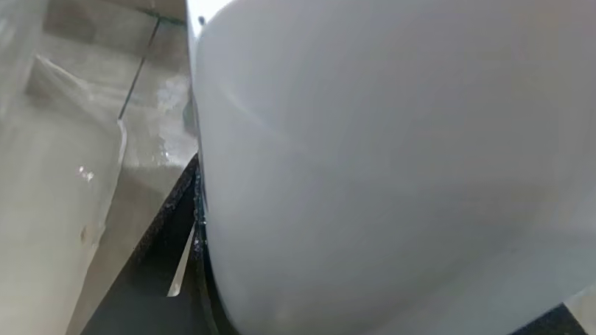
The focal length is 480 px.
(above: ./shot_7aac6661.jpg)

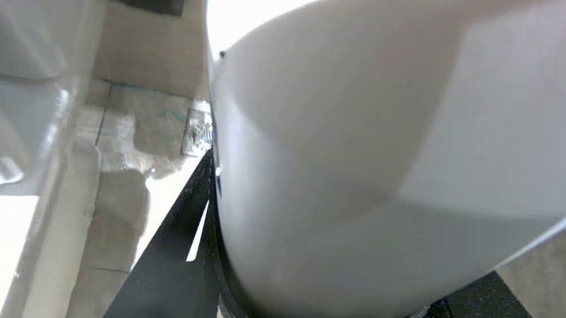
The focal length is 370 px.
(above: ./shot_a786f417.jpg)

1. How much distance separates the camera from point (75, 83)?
31.4 centimetres.
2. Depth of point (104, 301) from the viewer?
About 62.0 centimetres.
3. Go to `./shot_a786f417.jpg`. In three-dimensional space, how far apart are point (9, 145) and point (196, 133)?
~59.2 centimetres
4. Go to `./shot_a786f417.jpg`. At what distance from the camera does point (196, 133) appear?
Its depth is about 82.6 centimetres.
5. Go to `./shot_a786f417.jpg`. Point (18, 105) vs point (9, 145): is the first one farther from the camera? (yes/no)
yes
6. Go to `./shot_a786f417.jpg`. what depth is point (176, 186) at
It's 75.3 centimetres away.
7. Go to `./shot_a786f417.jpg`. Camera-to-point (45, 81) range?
Point (45, 81) sits about 28.6 centimetres away.
